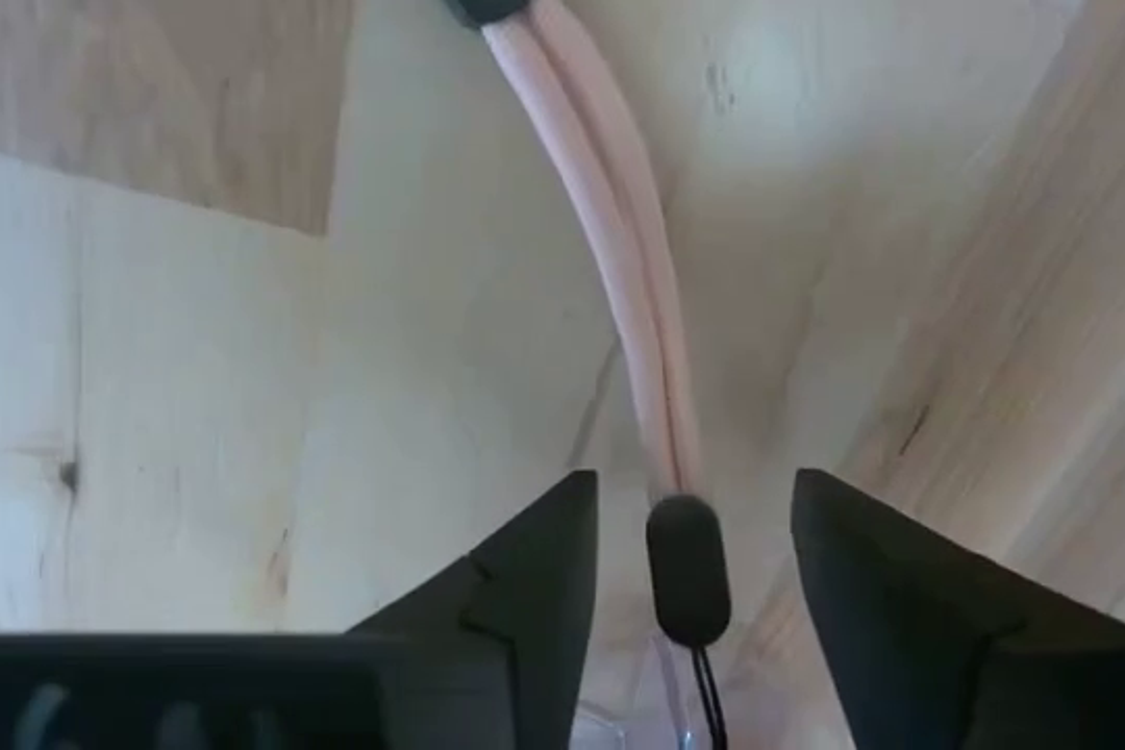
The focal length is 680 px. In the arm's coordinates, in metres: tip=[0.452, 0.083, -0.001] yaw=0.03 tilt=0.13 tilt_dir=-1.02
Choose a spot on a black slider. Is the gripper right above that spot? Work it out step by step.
Black slider: at (688, 567)
Where the gripper would land: (697, 495)
Error right in the image ≈ -0.002 m
Error up in the image ≈ -0.006 m
Image right, in the arm's axes = (cos(yaw), sin(yaw)) = (cos(0.03), sin(0.03)) = (1.000, 0.030)
Image up, in the arm's axes = (-sin(yaw), cos(yaw)) = (-0.030, 1.000)
Move = error right × image right + error up × image up = -0.002 × (1.000, 0.030) + (-0.006) × (-0.030, 1.000) = (-0.002, -0.006) m
Goal = tip + move = (0.452, 0.083) + (-0.002, -0.006) = (0.450, 0.077) m
Length of the move = √((-0.002)² + (-0.006)²) = 0.006 m
Lined up (within 0.02 m)? 0.006 < 0.02, so yes
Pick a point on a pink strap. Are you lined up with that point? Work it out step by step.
Pink strap: at (613, 248)
Where the gripper would land: (697, 495)
Error right in the image ≈ -0.013 m
Error up in the image ≈ 0.039 m
Image right, in the arm's axes = (cos(yaw), sin(yaw)) = (cos(0.03), sin(0.03)) = (1.000, 0.030)
Image up, in the arm's axes = (-sin(yaw), cos(yaw)) = (-0.030, 1.000)
Move = error right × image right + error up × image up = -0.013 × (1.000, 0.030) + 0.039 × (-0.030, 1.000) = (-0.014, 0.039) m
Goal = tip + move = (0.452, 0.083) + (-0.014, 0.039) = (0.438, 0.122) m
Length of the move = √((-0.014)² + 0.039²) = 0.041 m
Lined up (within 0.02 m)? 0.041 ≥ 0.02, so no
